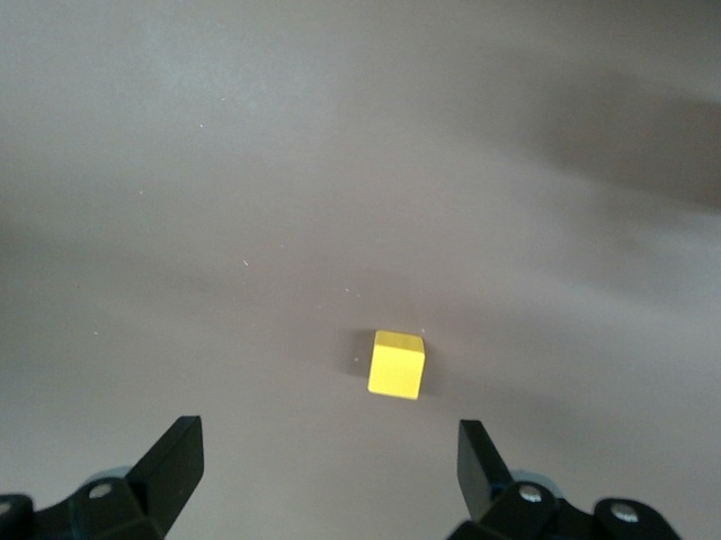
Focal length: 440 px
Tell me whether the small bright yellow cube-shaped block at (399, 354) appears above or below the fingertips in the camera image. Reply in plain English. In the camera image, the small bright yellow cube-shaped block at (399, 354) is above the fingertips.
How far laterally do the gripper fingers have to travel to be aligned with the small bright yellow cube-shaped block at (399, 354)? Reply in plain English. To line the gripper up with the small bright yellow cube-shaped block at (399, 354), it needs to move 4.7cm right.
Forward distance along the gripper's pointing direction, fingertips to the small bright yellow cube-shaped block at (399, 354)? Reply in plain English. The along-axis distance from the fingertips to the small bright yellow cube-shaped block at (399, 354) works out to 24.7cm.
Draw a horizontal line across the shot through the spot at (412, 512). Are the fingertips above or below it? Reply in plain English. In the shot, the fingertips are above the spot at (412, 512).
